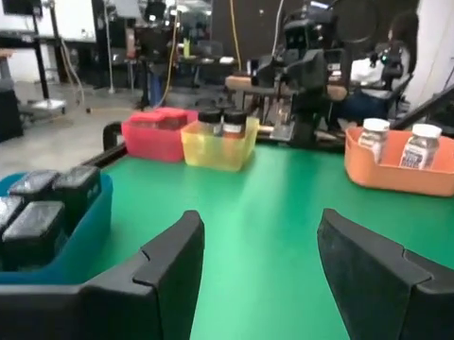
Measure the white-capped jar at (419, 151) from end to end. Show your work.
Physical span: about 8.4 cm
Opposite edges: (415, 168), (428, 124)
Span in pixels = sqrt((428 - 415)^2 + (168 - 124)^2) = 46 px
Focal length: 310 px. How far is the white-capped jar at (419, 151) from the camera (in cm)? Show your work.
Distance = focal length * physical span / span in pixels = 310 * 8.4 / 46 = 56.6 cm
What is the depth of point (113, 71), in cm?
427.1
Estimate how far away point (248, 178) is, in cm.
55.4
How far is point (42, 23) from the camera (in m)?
3.543
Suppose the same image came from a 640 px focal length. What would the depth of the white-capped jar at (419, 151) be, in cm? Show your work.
Distance = focal length * physical span / span in pixels = 640 * 8.4 / 46 = 116.9 cm
